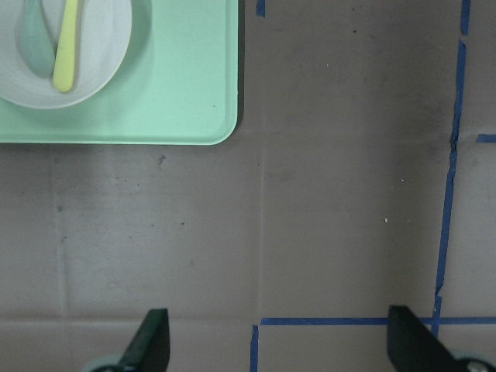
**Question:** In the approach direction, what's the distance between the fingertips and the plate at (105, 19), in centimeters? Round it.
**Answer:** 27

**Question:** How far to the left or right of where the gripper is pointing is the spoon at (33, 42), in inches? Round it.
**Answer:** left: 10

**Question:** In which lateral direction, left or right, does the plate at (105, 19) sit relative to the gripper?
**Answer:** left

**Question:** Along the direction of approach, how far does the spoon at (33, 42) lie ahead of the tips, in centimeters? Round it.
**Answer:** 27

